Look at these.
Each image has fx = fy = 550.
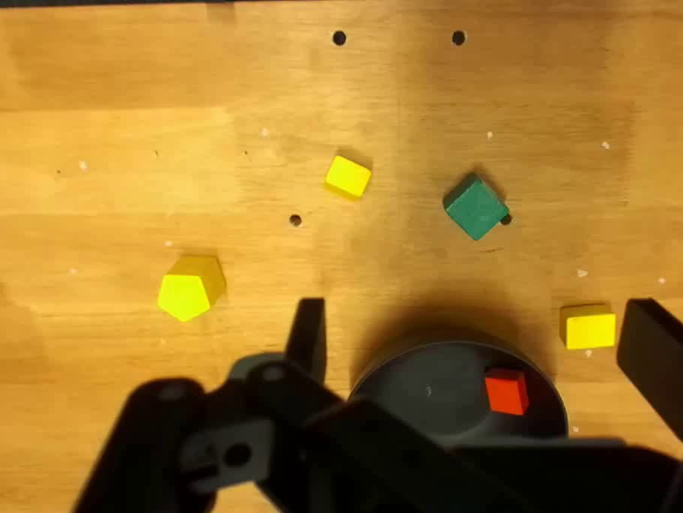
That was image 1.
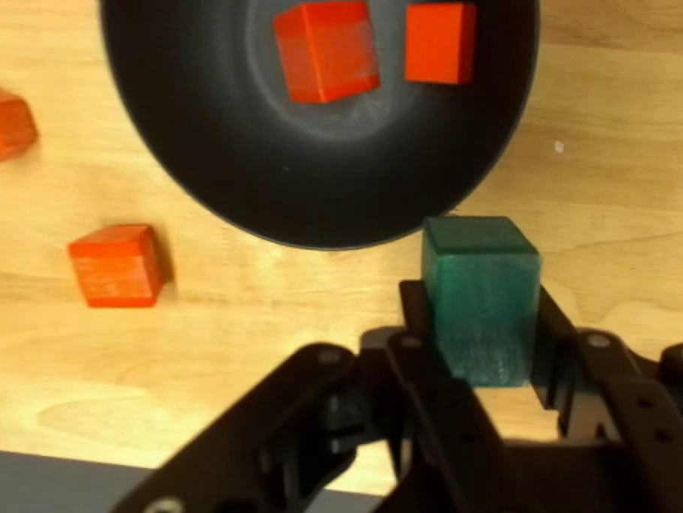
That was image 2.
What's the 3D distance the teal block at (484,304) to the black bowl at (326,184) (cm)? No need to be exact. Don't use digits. sixteen centimetres
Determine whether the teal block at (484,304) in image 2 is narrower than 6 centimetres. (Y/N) Y
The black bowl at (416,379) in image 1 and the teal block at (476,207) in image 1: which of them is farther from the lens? the black bowl
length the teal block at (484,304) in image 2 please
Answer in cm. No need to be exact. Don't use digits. five centimetres
